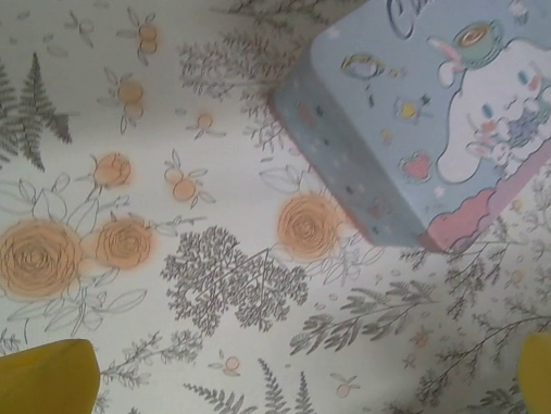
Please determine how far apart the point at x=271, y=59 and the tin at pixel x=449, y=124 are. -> around 11.8 centimetres
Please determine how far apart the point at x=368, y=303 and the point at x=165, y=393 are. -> around 13.1 centimetres
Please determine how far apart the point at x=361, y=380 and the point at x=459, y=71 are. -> around 19.3 centimetres
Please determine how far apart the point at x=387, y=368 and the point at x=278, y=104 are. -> around 18.1 centimetres
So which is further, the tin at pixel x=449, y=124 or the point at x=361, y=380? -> the point at x=361, y=380
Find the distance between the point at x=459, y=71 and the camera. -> around 21.2 centimetres
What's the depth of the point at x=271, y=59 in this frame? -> around 26.4 centimetres
